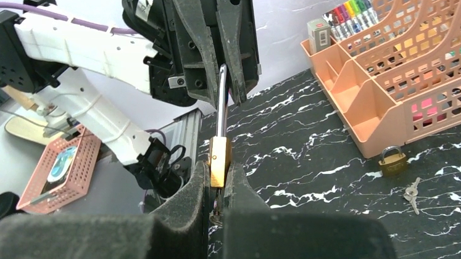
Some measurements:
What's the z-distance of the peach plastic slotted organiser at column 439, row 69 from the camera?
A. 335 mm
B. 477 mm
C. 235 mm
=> B
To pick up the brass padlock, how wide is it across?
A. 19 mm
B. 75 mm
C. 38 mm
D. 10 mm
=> C
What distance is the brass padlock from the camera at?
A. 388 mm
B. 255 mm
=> A
